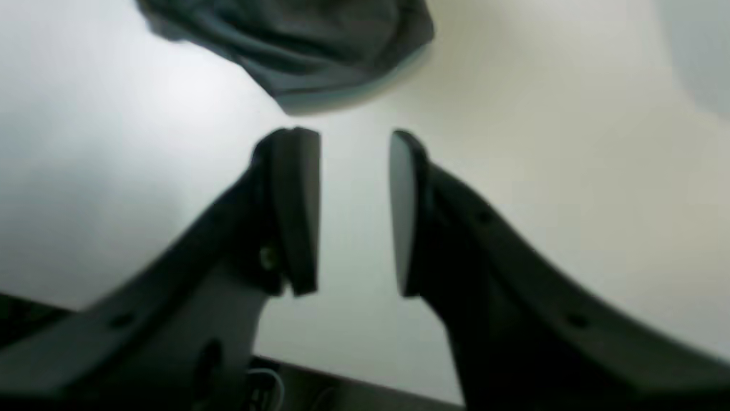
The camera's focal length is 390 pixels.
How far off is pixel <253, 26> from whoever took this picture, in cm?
Somewhere near 25.6 cm.
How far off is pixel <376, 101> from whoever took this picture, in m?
Around 0.269 m.
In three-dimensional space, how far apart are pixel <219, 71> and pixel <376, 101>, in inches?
The distance is about 4.3 in.
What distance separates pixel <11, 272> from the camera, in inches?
Close to 7.9 in.
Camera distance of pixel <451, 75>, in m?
0.286 m from the camera.
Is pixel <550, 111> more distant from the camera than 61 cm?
No.
